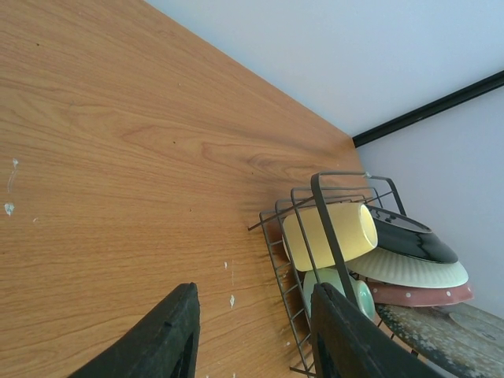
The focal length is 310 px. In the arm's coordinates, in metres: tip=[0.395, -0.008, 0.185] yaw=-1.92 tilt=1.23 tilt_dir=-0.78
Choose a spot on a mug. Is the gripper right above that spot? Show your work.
Mug: at (327, 275)
Going straight down, the gripper lands at: (38, 348)
Error right in the picture ≈ 0.299 m
Error up in the picture ≈ 0.111 m
Picture right, in the arm's axes = (cos(yaw), sin(yaw)) = (cos(-1.92), sin(-1.92)) = (-0.342, -0.940)
Picture up, in the arm's axes = (-sin(yaw), cos(yaw)) = (0.940, -0.342)
Move = error right * picture right + error up * picture up = 0.299 * (-0.342, -0.940) + 0.111 * (0.940, -0.342) = (0.002, -0.319) m
Target = tip + move = (0.395, -0.008) + (0.002, -0.319) = (0.397, -0.327) m
Distance to move = sqrt(0.002^2 + (-0.319)^2) = 0.319 m
Lined up (within 0.02 m)? 0.319 >= 0.02, so no
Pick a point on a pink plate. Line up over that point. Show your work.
Pink plate: at (387, 294)
Going straight down, the gripper lands at: (38, 348)
Error right in the picture ≈ 0.397 m
Error up in the picture ≈ 0.098 m
Picture right, in the arm's axes = (cos(yaw), sin(yaw)) = (cos(-1.92), sin(-1.92)) = (-0.342, -0.940)
Picture up, in the arm's axes = (-sin(yaw), cos(yaw)) = (0.940, -0.342)
Move = error right * picture right + error up * picture up = 0.397 * (-0.342, -0.940) + 0.098 * (0.940, -0.342) = (-0.044, -0.407) m
Target = tip + move = (0.395, -0.008) + (-0.044, -0.407) = (0.351, -0.415) m
Distance to move = sqrt((-0.044)^2 + (-0.407)^2) = 0.409 m
Lined up before moving (within 0.02 m)? 0.409 >= 0.02, so no
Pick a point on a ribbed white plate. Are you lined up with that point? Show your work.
Ribbed white plate: at (383, 265)
Going straight down, the gripper lands at: (38, 348)
Error right in the picture ≈ 0.383 m
Error up in the picture ≈ 0.136 m
Picture right, in the arm's axes = (cos(yaw), sin(yaw)) = (cos(-1.92), sin(-1.92)) = (-0.342, -0.940)
Picture up, in the arm's axes = (-sin(yaw), cos(yaw)) = (0.940, -0.342)
Move = error right * picture right + error up * picture up = 0.383 * (-0.342, -0.940) + 0.136 * (0.940, -0.342) = (-0.003, -0.407) m
Target = tip + move = (0.395, -0.008) + (-0.003, -0.407) = (0.392, -0.415) m
Distance to move = sqrt((-0.003)^2 + (-0.407)^2) = 0.407 m
Lined up (within 0.02 m)? 0.407 >= 0.02, so no
